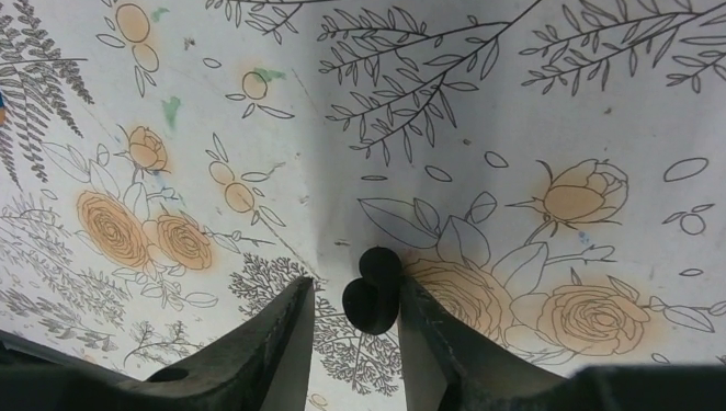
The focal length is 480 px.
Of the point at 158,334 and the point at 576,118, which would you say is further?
the point at 158,334

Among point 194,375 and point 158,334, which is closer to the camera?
point 194,375

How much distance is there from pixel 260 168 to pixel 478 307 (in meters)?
0.08

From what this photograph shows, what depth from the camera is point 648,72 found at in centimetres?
9.6

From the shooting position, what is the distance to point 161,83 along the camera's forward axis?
14.9 cm

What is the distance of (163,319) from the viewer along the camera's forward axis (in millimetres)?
225

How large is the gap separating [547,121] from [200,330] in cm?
17.7

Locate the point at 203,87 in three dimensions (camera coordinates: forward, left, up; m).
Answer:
(0.143, 0.048, 0.035)

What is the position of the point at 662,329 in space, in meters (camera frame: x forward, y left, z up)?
(0.122, -0.078, -0.032)

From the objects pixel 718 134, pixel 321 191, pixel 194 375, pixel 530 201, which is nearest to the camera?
pixel 194 375

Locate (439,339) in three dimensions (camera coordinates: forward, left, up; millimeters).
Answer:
(92, -15, -26)

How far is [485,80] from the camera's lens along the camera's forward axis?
4.29 inches

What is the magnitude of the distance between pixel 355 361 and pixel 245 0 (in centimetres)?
13.0

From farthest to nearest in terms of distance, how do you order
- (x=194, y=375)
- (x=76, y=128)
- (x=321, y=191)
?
(x=76, y=128) > (x=321, y=191) > (x=194, y=375)

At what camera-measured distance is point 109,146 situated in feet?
0.57

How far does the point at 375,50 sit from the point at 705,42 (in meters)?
0.07

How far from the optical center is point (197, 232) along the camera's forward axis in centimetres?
17.9

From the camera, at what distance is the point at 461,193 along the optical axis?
126 millimetres

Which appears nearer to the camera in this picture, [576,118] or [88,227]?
[576,118]

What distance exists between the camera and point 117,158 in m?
0.18

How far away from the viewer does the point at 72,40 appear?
15.4 centimetres

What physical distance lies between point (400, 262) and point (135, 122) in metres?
0.10

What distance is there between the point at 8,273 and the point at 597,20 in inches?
12.60
